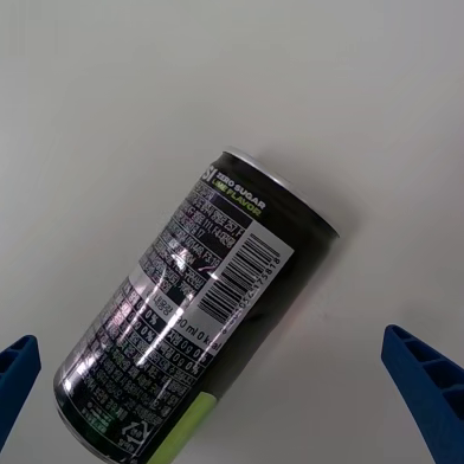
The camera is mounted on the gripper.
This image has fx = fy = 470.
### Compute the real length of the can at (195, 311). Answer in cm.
I make the can at (195, 311) about 10.2cm.

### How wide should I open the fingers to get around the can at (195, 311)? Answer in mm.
My estimate is 50mm.

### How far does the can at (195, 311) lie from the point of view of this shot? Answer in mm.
The can at (195, 311) sits about 143mm away.

